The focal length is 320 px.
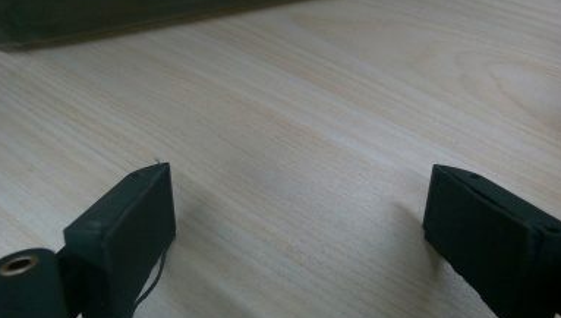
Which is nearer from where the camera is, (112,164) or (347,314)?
(347,314)

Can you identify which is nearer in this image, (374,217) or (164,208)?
(164,208)

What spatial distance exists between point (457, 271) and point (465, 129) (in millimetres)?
66

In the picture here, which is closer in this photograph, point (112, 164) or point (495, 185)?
point (495, 185)

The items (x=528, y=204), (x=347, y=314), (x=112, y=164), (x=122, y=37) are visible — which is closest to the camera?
(x=528, y=204)

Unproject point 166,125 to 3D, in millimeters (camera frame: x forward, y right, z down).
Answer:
(121, -44, -13)

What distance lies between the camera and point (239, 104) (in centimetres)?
12.7

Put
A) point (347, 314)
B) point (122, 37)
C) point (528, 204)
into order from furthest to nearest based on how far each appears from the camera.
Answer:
point (122, 37)
point (347, 314)
point (528, 204)

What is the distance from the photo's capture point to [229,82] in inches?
5.21

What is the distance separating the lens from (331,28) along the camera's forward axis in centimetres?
15.0

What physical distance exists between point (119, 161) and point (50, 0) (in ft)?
0.260

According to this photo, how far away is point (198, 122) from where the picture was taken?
12.3 centimetres

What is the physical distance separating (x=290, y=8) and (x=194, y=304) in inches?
5.38

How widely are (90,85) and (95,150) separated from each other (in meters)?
0.033

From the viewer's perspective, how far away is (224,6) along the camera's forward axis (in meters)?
0.154

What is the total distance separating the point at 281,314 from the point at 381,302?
2.9 centimetres

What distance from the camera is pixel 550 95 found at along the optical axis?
0.133m

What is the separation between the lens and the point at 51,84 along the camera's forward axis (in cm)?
13.0

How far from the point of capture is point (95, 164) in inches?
4.44

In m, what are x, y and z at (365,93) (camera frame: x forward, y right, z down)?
(0.131, 0.035, -0.027)

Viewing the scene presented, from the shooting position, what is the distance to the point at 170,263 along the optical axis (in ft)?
0.318

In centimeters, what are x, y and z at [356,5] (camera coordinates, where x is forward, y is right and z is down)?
(15.8, 3.8, -7.6)

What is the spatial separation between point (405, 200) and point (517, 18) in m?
0.118
